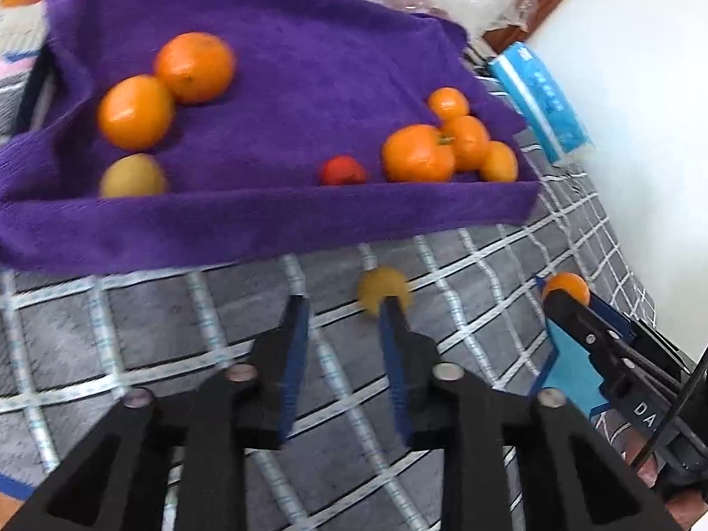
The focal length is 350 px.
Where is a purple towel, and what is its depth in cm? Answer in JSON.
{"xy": [335, 71], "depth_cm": 23.9}
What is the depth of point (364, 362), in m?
0.146
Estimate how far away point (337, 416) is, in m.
0.126
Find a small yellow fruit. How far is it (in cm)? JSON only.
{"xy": [130, 176], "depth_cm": 10.8}
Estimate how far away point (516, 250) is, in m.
0.241
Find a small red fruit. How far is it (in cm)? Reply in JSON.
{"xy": [341, 171], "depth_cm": 16.6}
